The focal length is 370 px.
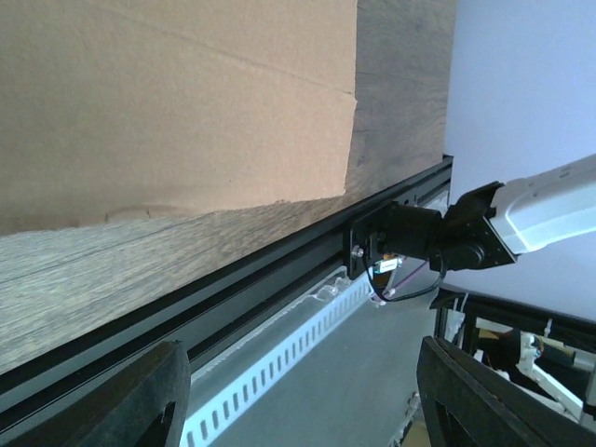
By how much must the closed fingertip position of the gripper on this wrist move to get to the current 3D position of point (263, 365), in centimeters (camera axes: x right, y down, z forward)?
(-3.4, 8.5, 22.0)

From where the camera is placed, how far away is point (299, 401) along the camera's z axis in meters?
0.379

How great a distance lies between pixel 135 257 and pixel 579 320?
2.435 feet

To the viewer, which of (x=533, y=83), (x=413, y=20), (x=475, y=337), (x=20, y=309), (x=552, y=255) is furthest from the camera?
(x=475, y=337)

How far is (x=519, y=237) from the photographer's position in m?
0.342

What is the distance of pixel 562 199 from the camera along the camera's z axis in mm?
305

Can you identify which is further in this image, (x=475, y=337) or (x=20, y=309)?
(x=475, y=337)

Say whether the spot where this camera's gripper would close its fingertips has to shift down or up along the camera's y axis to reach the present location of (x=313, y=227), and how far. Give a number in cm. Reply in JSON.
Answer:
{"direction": "up", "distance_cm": 3.4}

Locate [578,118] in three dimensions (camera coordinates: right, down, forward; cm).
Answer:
(43.5, -17.0, 56.6)

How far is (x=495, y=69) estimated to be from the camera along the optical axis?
23.95 inches

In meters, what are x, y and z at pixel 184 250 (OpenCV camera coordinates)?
(-0.074, 0.015, 0.231)

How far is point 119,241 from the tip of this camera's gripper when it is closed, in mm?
142

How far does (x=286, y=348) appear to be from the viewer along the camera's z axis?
33.9 cm

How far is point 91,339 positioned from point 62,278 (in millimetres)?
39

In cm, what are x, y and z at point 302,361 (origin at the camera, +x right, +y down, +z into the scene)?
(0.0, 13.7, 37.1)

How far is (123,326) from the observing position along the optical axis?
20.5 centimetres

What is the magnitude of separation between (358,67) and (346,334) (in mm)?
302

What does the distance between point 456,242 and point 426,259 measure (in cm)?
5.4

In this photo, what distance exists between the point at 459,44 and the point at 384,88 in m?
0.320

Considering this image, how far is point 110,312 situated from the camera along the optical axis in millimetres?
197

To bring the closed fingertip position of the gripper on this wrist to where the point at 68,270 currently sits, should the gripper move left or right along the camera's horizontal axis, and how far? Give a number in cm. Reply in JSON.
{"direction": "left", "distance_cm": 11.4}

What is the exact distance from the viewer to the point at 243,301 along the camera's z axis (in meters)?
0.282

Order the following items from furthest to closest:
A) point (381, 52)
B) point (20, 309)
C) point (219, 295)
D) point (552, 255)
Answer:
point (552, 255), point (381, 52), point (219, 295), point (20, 309)

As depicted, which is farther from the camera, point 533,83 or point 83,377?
point 533,83

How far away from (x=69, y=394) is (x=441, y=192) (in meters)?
0.632

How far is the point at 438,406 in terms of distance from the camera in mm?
81

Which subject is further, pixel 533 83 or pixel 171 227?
pixel 533 83
